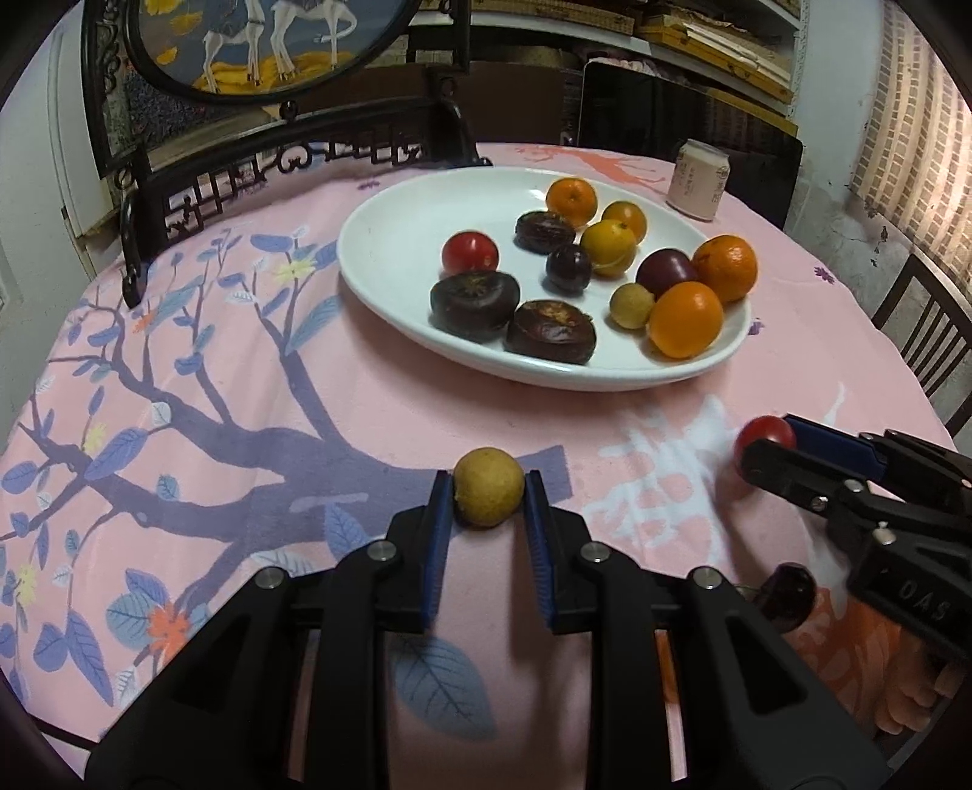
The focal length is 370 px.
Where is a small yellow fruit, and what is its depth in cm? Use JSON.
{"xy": [489, 496], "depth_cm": 11.5}
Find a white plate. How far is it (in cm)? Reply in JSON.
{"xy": [389, 242], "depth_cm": 22.7}
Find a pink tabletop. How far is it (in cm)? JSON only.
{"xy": [364, 414], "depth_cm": 15.3}
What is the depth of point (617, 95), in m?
1.997
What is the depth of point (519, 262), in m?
0.232
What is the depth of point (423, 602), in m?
0.067
